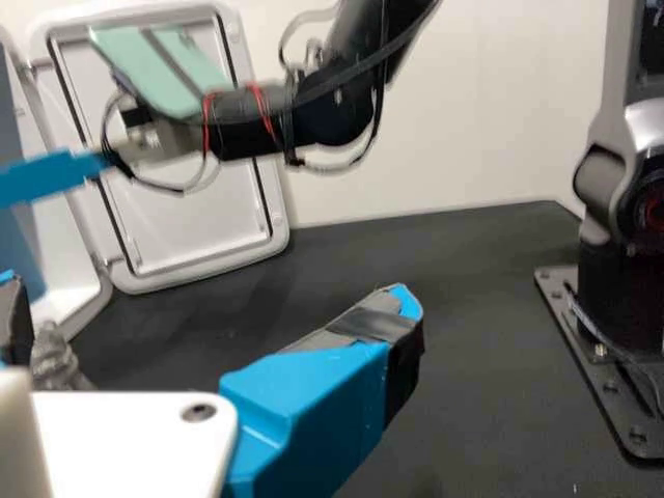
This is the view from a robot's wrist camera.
camera proximity the surface at (559, 200) vs the surface at (209, 322) = surface at (209, 322)
the surface at (505, 228) distance from viewpoint (cm) = 67.7
depth at the surface at (180, 322) (cm) = 58.6
line length the surface at (505, 228) to the surface at (551, 325) (cm) = 26.3
d_depth(the surface at (309, 272), the surface at (551, 325)) (cm) = 21.9
